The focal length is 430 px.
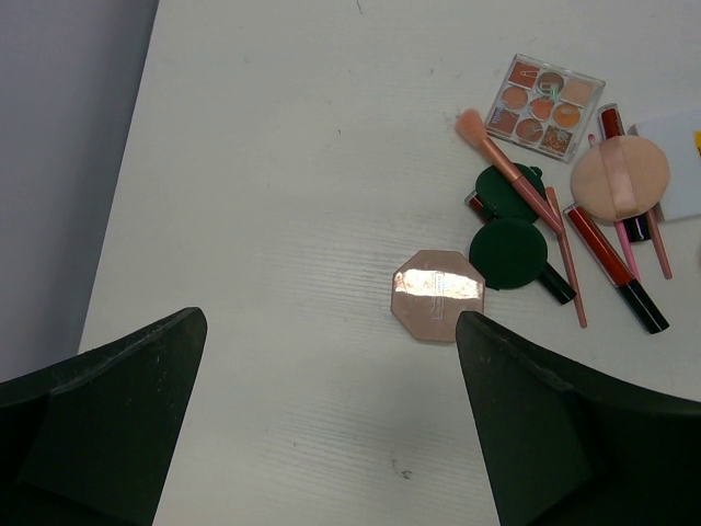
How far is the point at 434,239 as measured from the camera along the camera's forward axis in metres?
0.327

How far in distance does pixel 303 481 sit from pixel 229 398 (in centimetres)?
8.5

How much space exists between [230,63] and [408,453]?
0.355 metres

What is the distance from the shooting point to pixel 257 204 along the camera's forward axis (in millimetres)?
354

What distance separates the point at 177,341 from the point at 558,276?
10.41 inches

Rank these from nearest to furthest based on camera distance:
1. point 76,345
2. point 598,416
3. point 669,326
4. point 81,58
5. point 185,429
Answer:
point 598,416
point 669,326
point 185,429
point 81,58
point 76,345

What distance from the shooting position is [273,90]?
1.204 feet

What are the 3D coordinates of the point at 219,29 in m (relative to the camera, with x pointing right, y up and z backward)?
(-0.115, 0.218, -0.384)

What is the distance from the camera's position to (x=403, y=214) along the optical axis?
0.333 meters

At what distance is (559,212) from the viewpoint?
1.029 ft

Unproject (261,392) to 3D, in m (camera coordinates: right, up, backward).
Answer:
(-0.066, -0.095, -0.331)

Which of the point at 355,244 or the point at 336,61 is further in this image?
the point at 336,61

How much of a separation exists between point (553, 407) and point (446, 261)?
0.219m

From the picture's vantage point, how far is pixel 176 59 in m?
0.387

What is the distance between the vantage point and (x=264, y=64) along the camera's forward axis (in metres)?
0.372

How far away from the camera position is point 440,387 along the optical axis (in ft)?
1.019

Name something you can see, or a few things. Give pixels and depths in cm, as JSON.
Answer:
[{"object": "octagonal pink compact", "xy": [437, 294], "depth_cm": 29.3}, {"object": "pink-squared palette", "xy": [544, 106], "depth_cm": 32.4}, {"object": "round peach puff", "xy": [619, 179], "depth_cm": 29.2}, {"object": "pink brush", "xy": [506, 164], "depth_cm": 31.2}]

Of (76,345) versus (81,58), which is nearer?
(81,58)
